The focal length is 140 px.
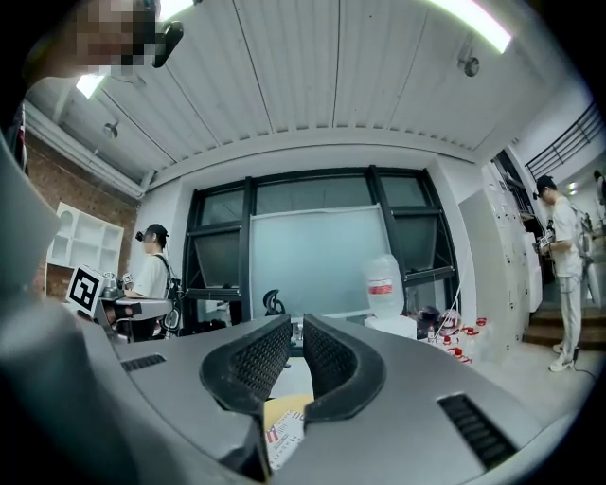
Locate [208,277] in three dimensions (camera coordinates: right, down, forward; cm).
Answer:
(-122.2, 43.9, 169.5)

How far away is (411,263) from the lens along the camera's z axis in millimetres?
1560

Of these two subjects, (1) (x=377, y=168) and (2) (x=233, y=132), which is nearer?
(2) (x=233, y=132)

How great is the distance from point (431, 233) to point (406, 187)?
75.0 centimetres

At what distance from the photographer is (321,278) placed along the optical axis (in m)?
1.495

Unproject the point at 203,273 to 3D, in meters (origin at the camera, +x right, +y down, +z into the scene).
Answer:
(-1.319, 0.395, 1.704)

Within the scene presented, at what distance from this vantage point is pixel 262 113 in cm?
118.1

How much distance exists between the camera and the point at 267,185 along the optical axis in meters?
1.888

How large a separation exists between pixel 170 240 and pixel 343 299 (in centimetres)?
212.9

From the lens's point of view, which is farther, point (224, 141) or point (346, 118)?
point (224, 141)

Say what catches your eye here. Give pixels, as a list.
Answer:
- large book (284, 431)

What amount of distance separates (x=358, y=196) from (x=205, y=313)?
2.499 m

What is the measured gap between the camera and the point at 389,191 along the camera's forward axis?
1740mm

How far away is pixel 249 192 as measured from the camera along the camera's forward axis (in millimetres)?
1696

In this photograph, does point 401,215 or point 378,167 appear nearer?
point 401,215

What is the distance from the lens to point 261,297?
4.892 ft

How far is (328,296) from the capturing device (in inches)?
57.02

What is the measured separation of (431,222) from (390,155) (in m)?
1.029
